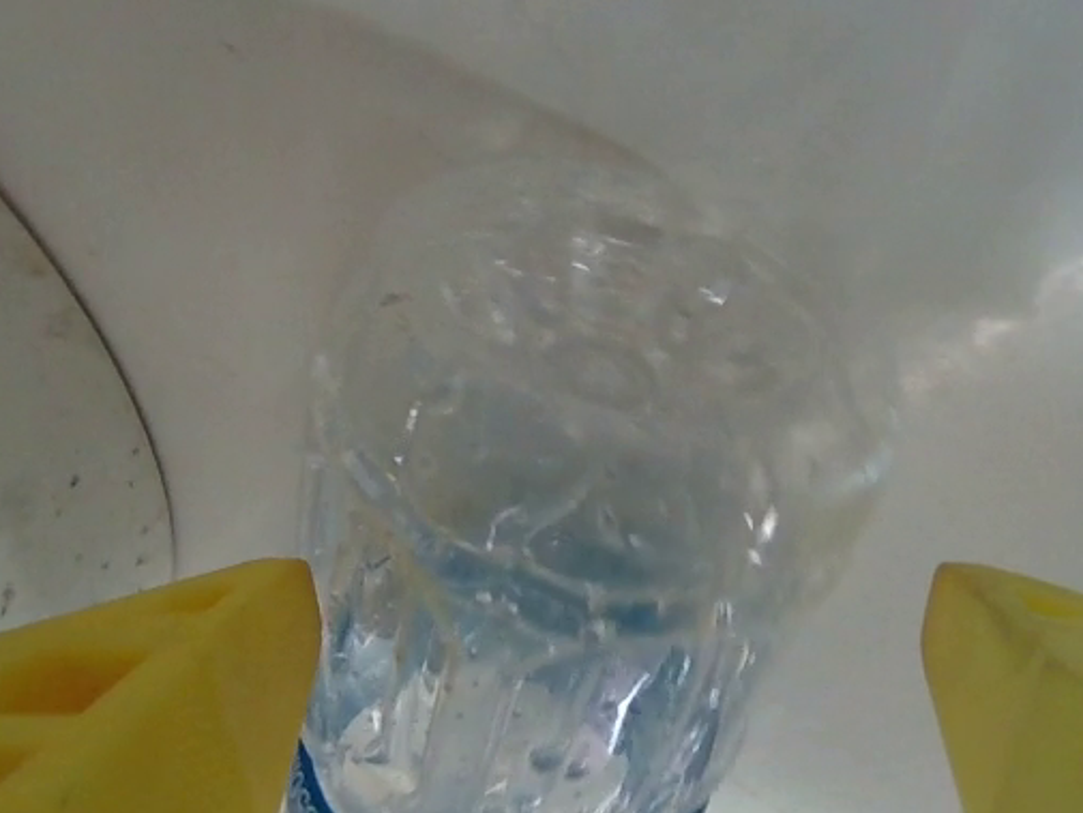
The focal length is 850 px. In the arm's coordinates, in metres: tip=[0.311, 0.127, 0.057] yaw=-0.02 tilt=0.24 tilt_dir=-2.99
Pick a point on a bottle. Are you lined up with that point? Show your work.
Bottle: pixel (599, 447)
Going straight down, the gripper lands at: (688, 388)
Error right in the picture ≈ -0.014 m
Error up in the picture ≈ -0.010 m
Picture right, in the arm's axes = (cos(yaw), sin(yaw)) = (cos(-0.02), sin(-0.02)) = (1.000, -0.020)
Picture up, in the arm's axes = (-sin(yaw), cos(yaw)) = (0.020, 1.000)
Move = error right × picture right + error up × picture up = -0.014 × (1.000, -0.020) + (-0.010) × (0.020, 1.000) = (-0.014, -0.010) m
Target = tip + move = (0.311, 0.127) + (-0.014, -0.010) = (0.297, 0.117) m
Length of the move = √((-0.014)² + (-0.010)²) = 0.017 m
Lined up (within 0.02 m)? 0.017 < 0.02, so yes
